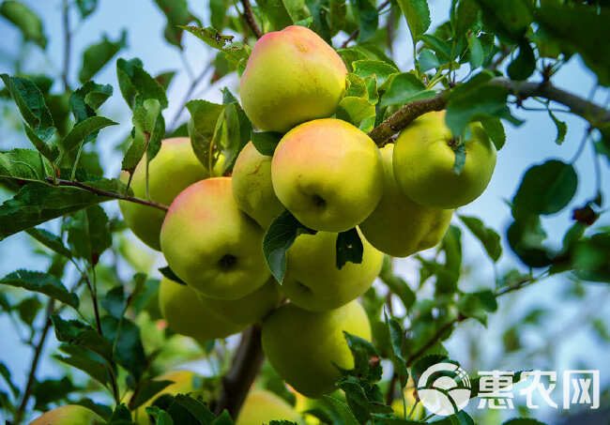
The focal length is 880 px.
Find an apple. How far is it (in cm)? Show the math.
Pixel: (213, 242)
Edge pixels: (185, 189), (243, 295)
Apparent size = sqrt((243 - 185)**2 + (295 - 189)**2) = 121 px
Physical size ~ 8.2 cm
Distance from the camera = focal length * physical size / apparent size = 880 * 8.2 / 121 = 59.6 cm
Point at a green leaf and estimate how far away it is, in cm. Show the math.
Pixel: (282, 242)
Edge pixels: (271, 273), (291, 214)
Apparent size = sqrt((291 - 271)**2 + (273 - 214)**2) = 62 px
Physical size ~ 3.8 cm
Distance from the camera = focal length * physical size / apparent size = 880 * 3.8 / 62 = 53.9 cm
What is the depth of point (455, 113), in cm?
45.4
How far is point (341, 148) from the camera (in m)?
0.51
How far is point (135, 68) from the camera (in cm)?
67.4
